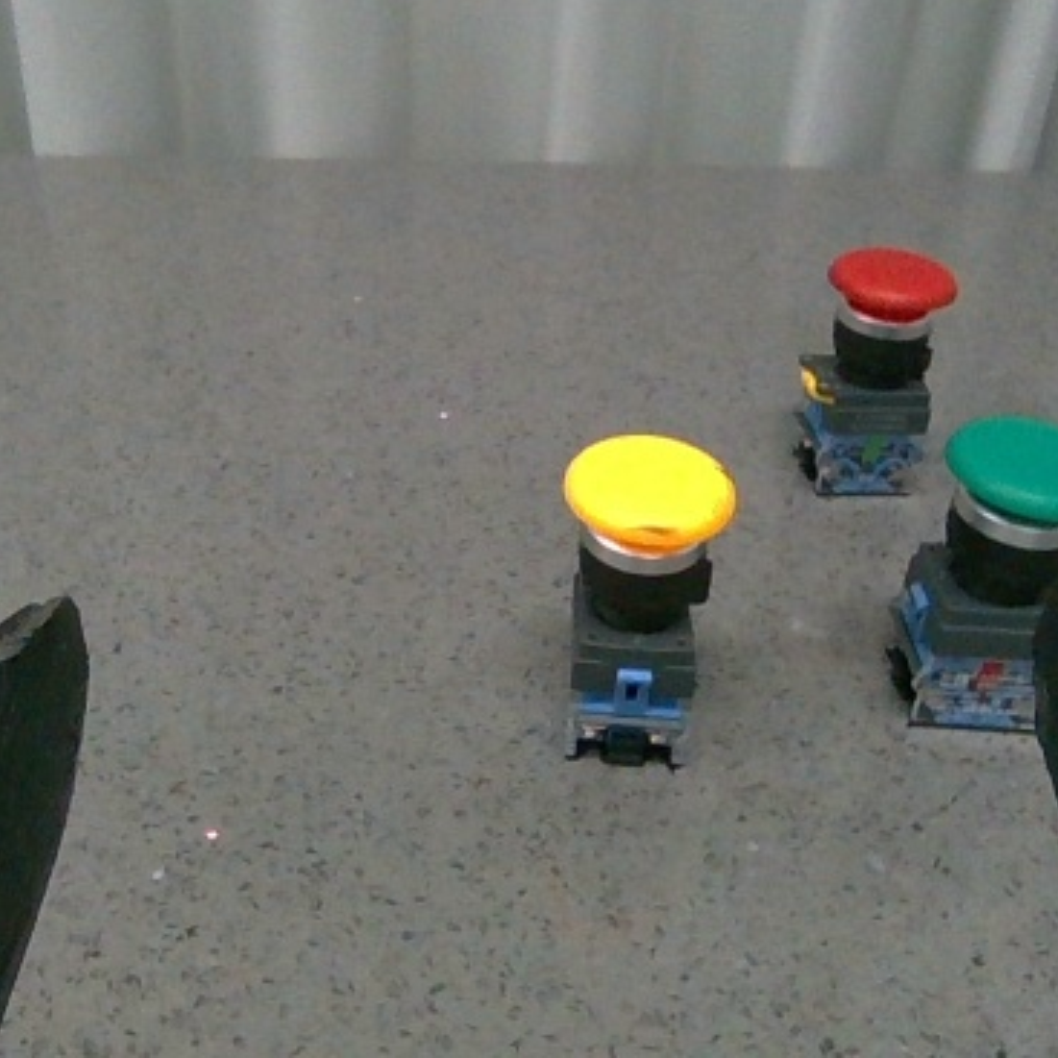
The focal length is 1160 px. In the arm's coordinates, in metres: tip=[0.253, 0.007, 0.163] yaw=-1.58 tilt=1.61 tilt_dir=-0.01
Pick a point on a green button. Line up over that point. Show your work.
Green button: pixel (1024, 474)
Where the gripper would land: below the image
Error right in the image ~ 0.129 m
Error up in the image ~ 0.144 m
Image right, in the arm's axes = (cos(yaw), sin(yaw)) = (cos(-1.58), sin(-1.58)) = (-0.009, -1.000)
Image up, in the arm's axes = (-sin(yaw), cos(yaw)) = (1.000, -0.009)
Move = error right * image right + error up * image up = 0.129 * (-0.009, -1.000) + 0.144 * (1.000, -0.009) = (0.143, -0.130) m
Target = tip + move = (0.253, 0.007) + (0.143, -0.130) = (0.396, -0.123) m
Distance to move = sqrt(0.143**2 + (-0.130)**2) = 0.193 m
Already lined up (within 0.02 m)? 0.193 >= 0.02, so no
